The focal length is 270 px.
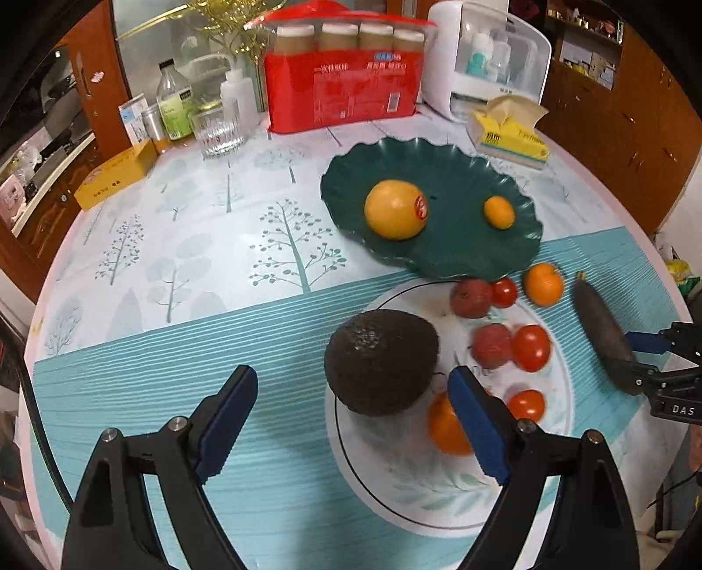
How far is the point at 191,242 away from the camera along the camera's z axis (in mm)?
250

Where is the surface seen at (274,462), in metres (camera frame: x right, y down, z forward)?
(-0.048, 0.106, 0.145)

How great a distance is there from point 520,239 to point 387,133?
282 mm

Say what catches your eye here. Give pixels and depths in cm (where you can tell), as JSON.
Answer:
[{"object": "large yellow citrus", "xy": [395, 209], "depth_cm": 20.4}, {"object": "white storage box", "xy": [487, 57]}, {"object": "yellow tissue box", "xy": [511, 136], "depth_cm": 32.3}, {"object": "glass", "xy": [217, 132]}, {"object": "green plate", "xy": [461, 246], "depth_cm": 23.5}, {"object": "dark avocado", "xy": [380, 362], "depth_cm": 12.7}]

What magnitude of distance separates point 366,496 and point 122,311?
0.901 feet

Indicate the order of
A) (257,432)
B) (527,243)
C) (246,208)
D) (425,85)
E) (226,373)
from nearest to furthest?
(257,432) < (226,373) < (527,243) < (246,208) < (425,85)

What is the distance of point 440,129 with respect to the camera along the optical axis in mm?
411

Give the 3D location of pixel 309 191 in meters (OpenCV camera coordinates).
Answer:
(-0.046, -0.121, 0.290)

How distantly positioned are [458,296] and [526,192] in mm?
261

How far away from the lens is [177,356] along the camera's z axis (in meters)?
0.182

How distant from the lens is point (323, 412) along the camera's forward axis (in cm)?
16.4

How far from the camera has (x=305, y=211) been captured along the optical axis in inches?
10.59

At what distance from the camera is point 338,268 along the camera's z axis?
228mm

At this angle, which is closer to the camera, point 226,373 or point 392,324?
point 392,324

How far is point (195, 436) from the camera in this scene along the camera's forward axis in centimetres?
6.5

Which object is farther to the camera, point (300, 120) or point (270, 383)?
point (300, 120)

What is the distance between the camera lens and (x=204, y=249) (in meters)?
0.243
